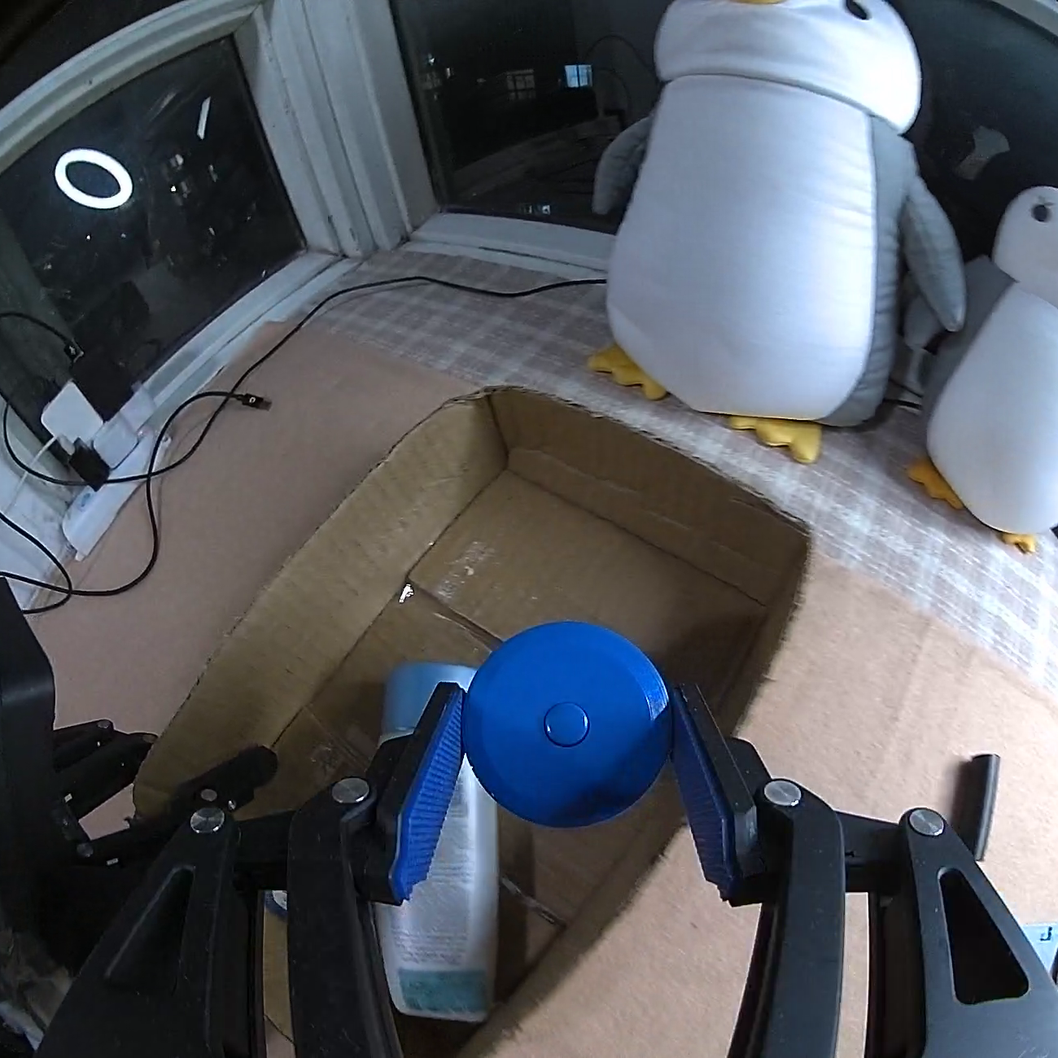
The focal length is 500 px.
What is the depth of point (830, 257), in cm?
17.3
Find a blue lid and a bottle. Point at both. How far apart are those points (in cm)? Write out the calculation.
Blue lid: at (564, 714), depth ≈ 10.4 cm
Bottle: at (438, 942), depth ≈ 13.4 cm
Difference across the image ≈ 10.9 cm
Depth difference = 13.4 - 10.4 = 3.0 cm
Distance = √(difference across the image² + depth difference²) = √(10.9² + 3.0²) = 11.3 cm
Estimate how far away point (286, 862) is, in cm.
6.1
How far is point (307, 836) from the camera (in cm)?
6.1
